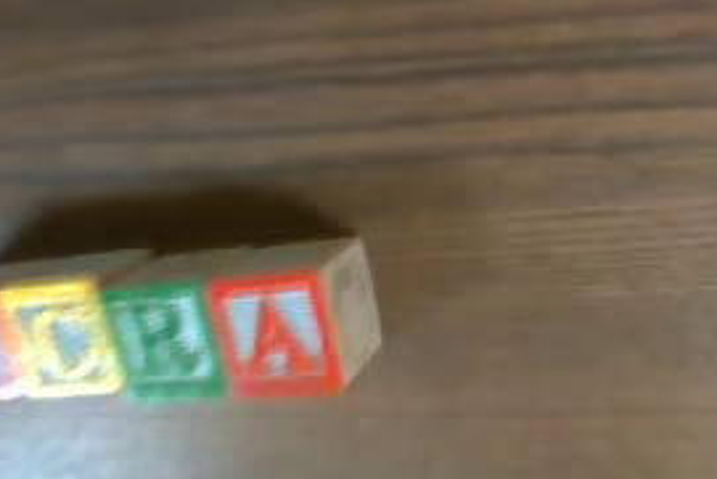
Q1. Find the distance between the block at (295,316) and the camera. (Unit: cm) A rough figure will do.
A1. approximately 20 centimeters

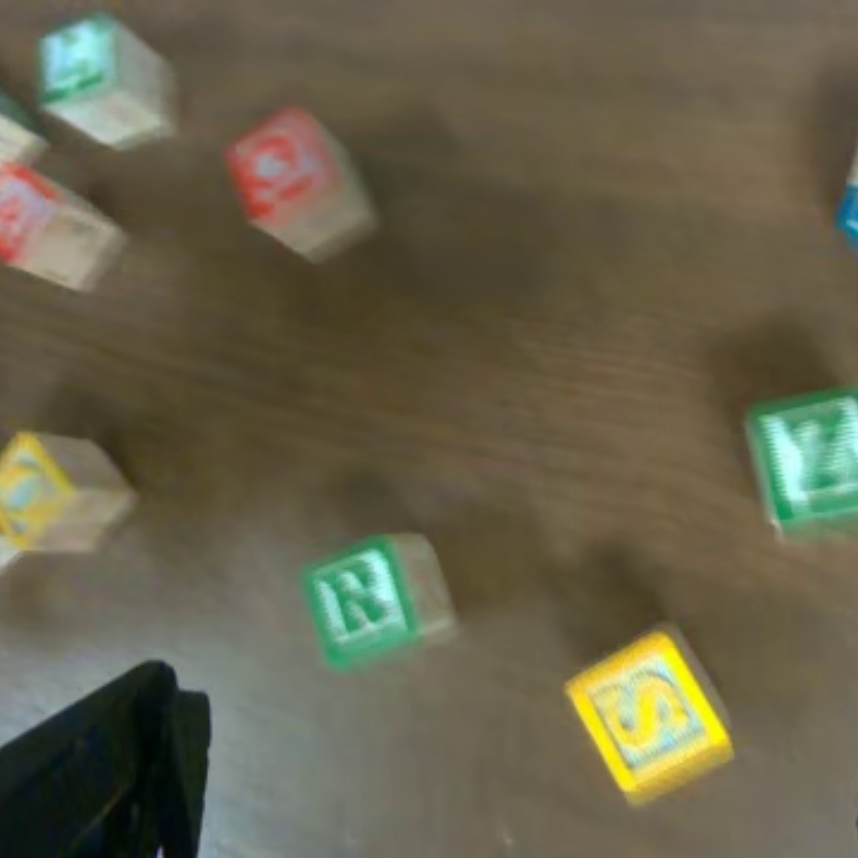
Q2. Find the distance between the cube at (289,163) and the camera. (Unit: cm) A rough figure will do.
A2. approximately 26 centimeters

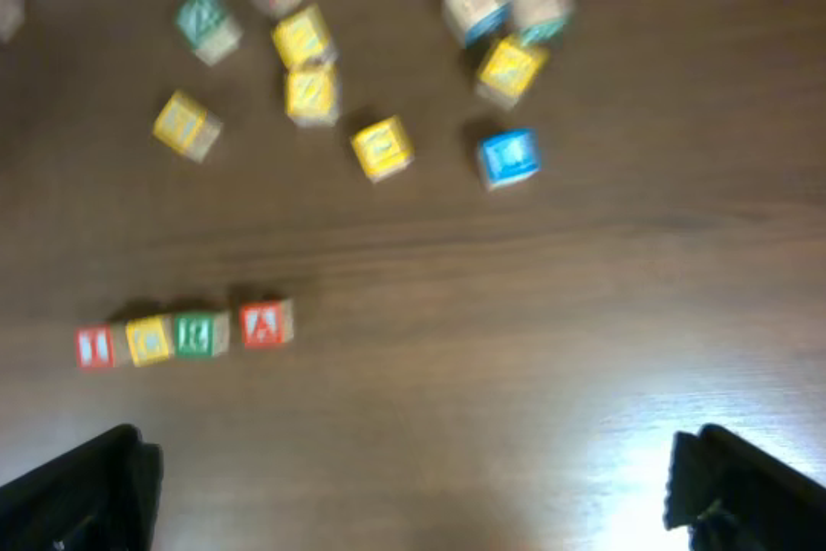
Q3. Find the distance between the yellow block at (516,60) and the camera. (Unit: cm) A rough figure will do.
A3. approximately 35 centimeters

